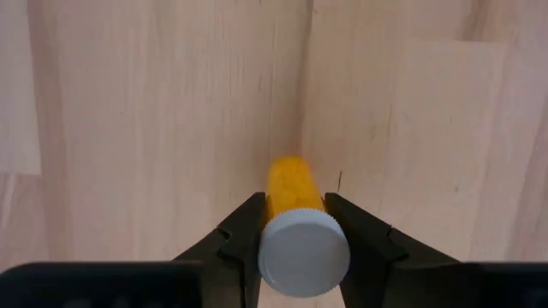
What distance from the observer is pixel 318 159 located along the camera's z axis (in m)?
0.142

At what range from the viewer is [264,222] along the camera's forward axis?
0.086 metres

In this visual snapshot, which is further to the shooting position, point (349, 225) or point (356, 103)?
point (356, 103)

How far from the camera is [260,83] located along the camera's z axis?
13.7 centimetres

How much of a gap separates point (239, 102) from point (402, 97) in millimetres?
80

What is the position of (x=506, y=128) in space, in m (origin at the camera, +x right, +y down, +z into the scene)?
(0.114, -0.013, 0.134)

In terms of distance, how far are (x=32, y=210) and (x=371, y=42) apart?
0.202m

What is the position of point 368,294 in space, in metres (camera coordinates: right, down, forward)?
(0.025, 0.035, 0.071)

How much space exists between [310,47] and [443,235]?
4.67 inches

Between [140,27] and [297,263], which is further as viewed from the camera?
[140,27]

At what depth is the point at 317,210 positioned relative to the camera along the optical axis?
0.260 ft

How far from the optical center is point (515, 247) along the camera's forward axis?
14.3 cm

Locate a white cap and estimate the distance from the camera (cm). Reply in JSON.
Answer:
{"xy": [305, 255], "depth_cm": 7.7}

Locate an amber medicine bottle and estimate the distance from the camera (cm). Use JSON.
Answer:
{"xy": [287, 185], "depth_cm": 10.5}

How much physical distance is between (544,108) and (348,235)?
0.128m

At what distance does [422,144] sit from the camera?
138 mm

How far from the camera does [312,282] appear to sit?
7.9cm

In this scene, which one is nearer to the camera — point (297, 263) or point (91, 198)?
point (297, 263)

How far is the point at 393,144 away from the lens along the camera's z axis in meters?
0.138
